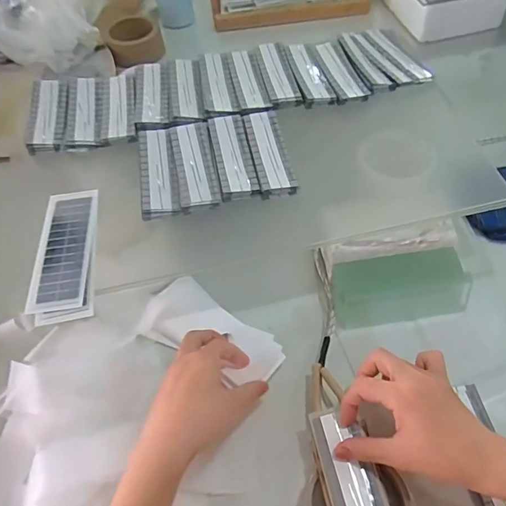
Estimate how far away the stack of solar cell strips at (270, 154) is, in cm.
51.4
